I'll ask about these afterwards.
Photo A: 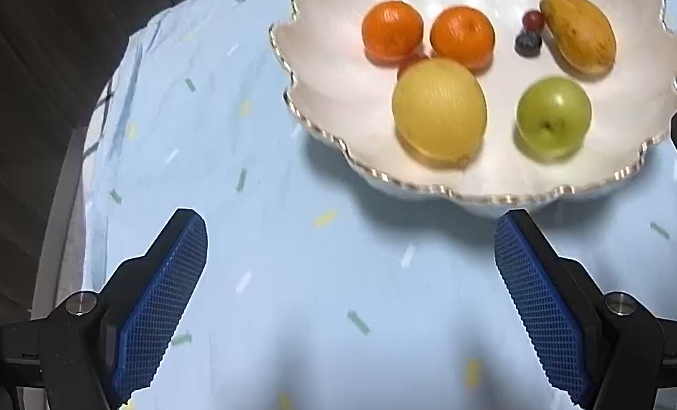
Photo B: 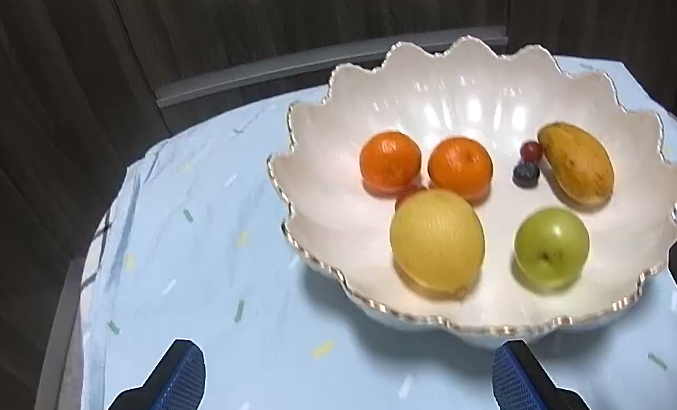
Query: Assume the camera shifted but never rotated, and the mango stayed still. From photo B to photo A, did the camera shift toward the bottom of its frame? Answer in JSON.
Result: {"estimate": "yes"}
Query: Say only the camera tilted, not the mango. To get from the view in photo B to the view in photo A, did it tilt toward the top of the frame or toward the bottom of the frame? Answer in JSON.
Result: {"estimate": "toward the bottom of the frame"}
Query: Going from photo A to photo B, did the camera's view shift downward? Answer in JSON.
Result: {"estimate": "no"}
